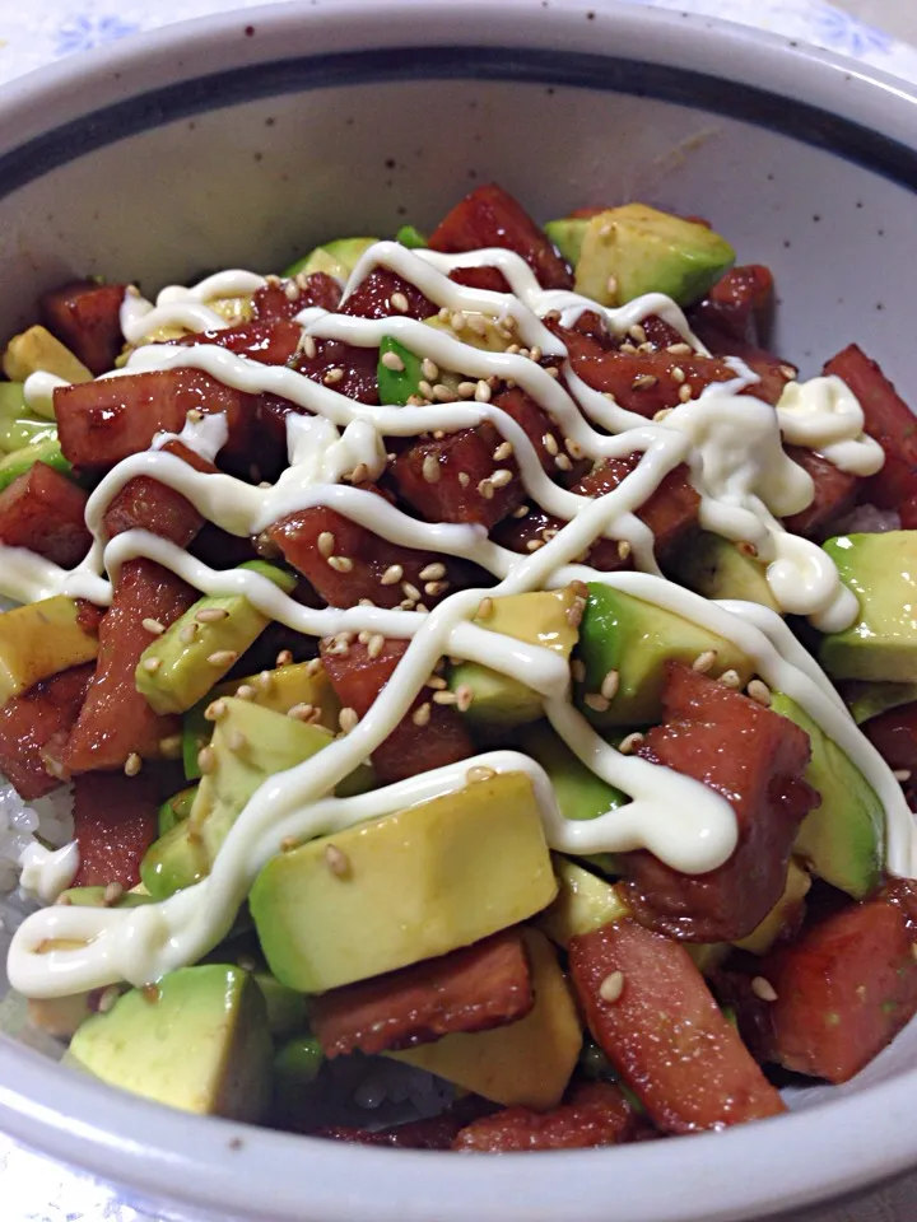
Input: What is the depth value of the avocado chunk at (405, 885)?
[A] 39.9 centimetres
[B] 13.3 centimetres
[C] 27.7 centimetres
[D] 19.2 centimetres
Output: D
Input: What is the Euclidean distance between the green avocado cube at (186, 1043) and the avocado chunk at (405, 885)?
[A] 5.4 centimetres
[B] 3.2 centimetres
[C] 16.1 centimetres
[D] 9.4 centimetres
Output: B
Input: is the green avocado cube at (186, 1043) further away than 8 centimetres from cam
[A] Yes
[B] No
Output: A
Input: camera to the point at (670, 452) distance pls
[A] 22.8 centimetres
[B] 42.8 centimetres
[C] 12.1 centimetres
[D] 80.4 centimetres
Output: A
Input: Find the distance between the point at (259, 196) and the camera.
[A] 13.2 centimetres
[B] 28.5 centimetres
[C] 6.1 centimetres
Output: B
